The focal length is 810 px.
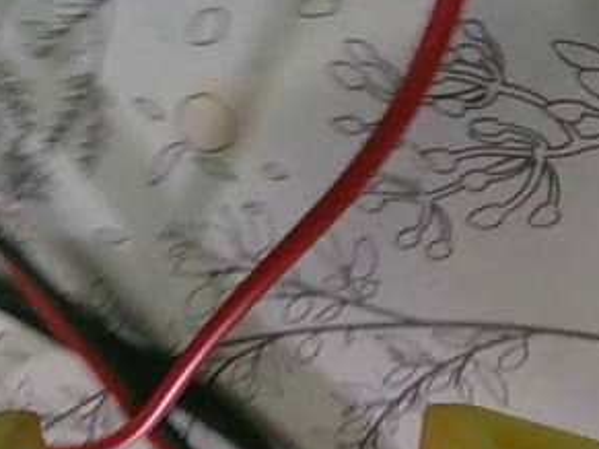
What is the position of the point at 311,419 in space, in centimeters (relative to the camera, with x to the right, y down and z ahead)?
(0.2, 2.9, 12.7)

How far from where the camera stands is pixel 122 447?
14.0cm

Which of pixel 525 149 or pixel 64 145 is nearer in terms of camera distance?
pixel 525 149

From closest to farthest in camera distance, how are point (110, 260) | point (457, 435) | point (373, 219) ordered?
point (457, 435), point (373, 219), point (110, 260)

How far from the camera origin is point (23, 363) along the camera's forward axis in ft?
0.484

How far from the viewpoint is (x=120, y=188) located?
0.123m

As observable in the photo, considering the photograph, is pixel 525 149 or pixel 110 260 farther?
pixel 110 260

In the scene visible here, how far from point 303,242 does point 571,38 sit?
0.043 m

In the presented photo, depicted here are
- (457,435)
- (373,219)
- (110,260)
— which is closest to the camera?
(457,435)

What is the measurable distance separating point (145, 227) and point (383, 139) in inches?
1.66

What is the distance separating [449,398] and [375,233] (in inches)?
1.01

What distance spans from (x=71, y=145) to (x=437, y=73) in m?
0.058

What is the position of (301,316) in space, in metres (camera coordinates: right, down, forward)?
(0.000, 0.013, 0.119)

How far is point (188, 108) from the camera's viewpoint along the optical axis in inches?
4.41

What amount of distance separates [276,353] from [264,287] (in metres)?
0.013

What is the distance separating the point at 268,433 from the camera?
0.431 feet

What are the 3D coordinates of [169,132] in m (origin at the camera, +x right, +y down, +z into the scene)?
(-0.019, -0.013, 0.115)

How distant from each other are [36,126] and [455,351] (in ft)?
0.234

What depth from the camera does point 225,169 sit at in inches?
4.49

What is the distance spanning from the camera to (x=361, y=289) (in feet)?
0.374

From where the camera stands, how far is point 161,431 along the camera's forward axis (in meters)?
0.137

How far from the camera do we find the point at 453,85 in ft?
0.319

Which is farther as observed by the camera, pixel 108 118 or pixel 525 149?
pixel 108 118
